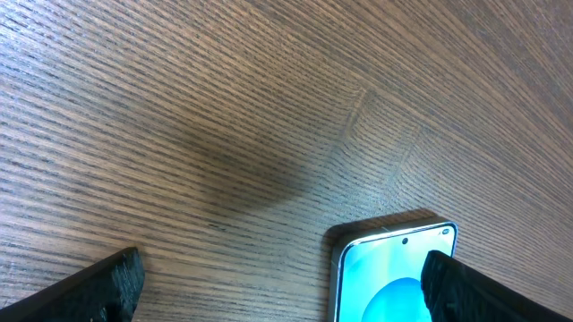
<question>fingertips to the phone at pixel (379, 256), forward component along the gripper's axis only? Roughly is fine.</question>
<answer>Looks like 3 cm.</answer>
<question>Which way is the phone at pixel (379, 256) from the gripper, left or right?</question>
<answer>It's right for the phone at pixel (379, 256).</answer>
